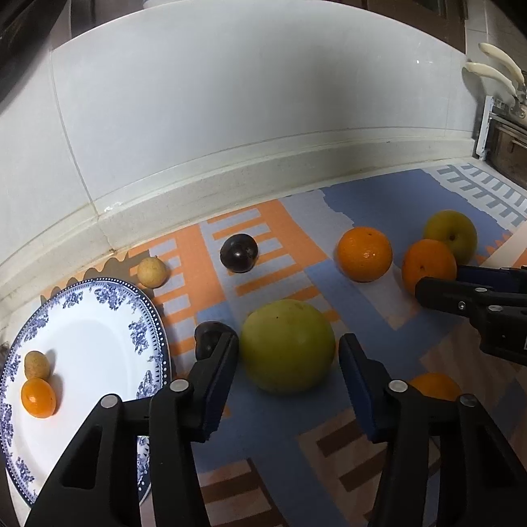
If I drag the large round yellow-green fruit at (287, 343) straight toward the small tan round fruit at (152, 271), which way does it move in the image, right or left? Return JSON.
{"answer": "left"}
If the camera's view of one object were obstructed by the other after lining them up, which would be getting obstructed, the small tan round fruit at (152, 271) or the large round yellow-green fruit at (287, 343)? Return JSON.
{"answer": "the small tan round fruit"}
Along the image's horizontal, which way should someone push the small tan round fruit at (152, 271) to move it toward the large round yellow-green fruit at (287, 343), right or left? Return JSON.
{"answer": "right"}
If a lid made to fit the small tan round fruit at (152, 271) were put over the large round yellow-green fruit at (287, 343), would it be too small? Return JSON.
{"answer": "yes"}
